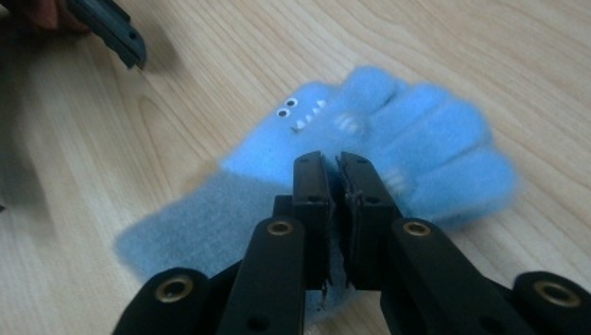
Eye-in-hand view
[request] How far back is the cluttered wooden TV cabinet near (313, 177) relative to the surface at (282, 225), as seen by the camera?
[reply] I don't see the cluttered wooden TV cabinet anywhere in the frame.
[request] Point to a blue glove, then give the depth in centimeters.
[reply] (411, 129), 10.2 centimetres
